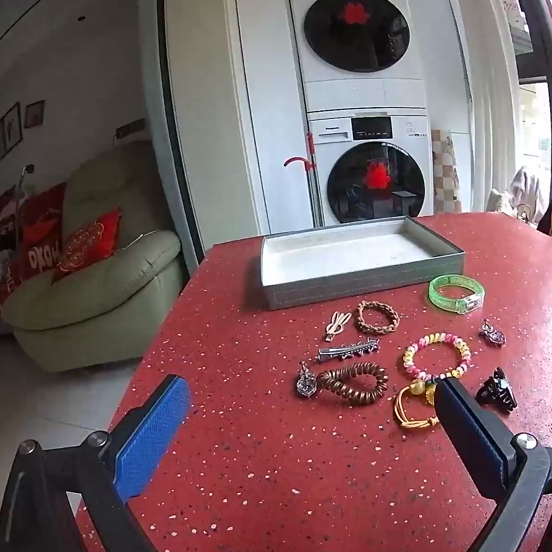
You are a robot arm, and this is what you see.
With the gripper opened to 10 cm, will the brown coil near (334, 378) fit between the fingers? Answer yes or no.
Yes
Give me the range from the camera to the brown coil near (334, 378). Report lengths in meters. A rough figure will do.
Approx. 0.28 m
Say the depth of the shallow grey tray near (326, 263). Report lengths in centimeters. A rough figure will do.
Approx. 53 cm
